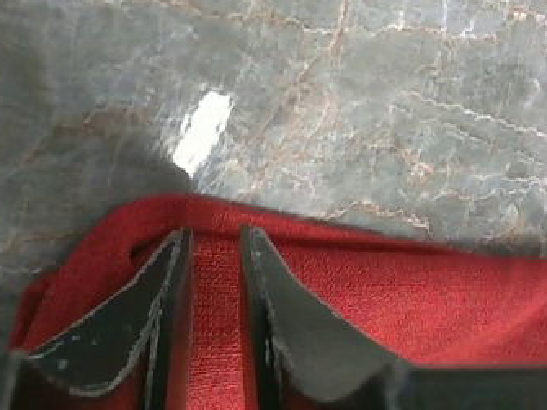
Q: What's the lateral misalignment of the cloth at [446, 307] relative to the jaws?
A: Something like 78 millimetres right.
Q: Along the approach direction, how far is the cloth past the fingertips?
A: That'd be 20 millimetres.
